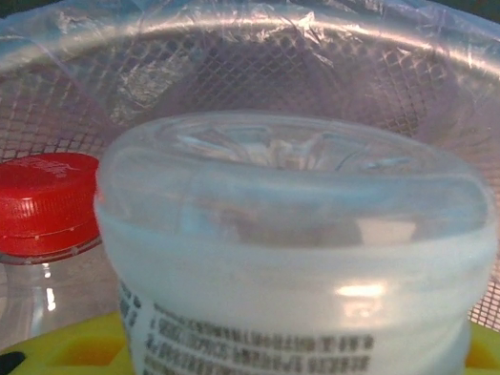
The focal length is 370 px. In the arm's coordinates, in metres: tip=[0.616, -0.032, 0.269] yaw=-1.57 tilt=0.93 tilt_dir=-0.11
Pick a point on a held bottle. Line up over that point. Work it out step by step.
Held bottle: pixel (294, 264)
Spot straight below the gripper: (271, 315)
Error right in the image ≈ -0.003 m
Error up in the image ≈ 0.002 m
Image right, in the arm's axes = (cos(yaw), sin(yaw)) = (cos(-1.57), sin(-1.57)) = (0.001, -1.000)
Image up, in the arm's axes = (-sin(yaw), cos(yaw)) = (1.000, 0.001)
Move = error right × image right + error up × image up = -0.003 × (0.001, -1.000) + 0.002 × (1.000, 0.001) = (0.002, 0.003) m
Target = tip + move = (0.616, -0.032) + (0.002, 0.003) = (0.618, -0.029) m
Distance to move = √(0.002² + 0.003²) = 0.004 m
Lined up before the move (within 0.02 m)? 0.004 < 0.02, so yes
